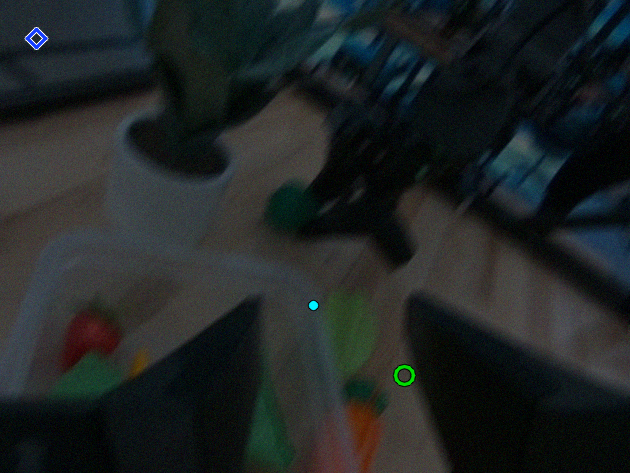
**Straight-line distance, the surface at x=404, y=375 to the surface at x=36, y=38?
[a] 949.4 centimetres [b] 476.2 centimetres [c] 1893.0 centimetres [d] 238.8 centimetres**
[d] 238.8 centimetres

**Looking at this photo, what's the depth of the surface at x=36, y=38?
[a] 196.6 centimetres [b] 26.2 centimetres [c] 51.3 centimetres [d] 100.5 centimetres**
[a] 196.6 centimetres

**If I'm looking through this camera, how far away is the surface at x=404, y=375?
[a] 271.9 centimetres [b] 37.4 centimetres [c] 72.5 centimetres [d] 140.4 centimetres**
[b] 37.4 centimetres

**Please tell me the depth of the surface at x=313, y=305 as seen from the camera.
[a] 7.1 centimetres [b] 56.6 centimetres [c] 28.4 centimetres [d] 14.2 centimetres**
[c] 28.4 centimetres

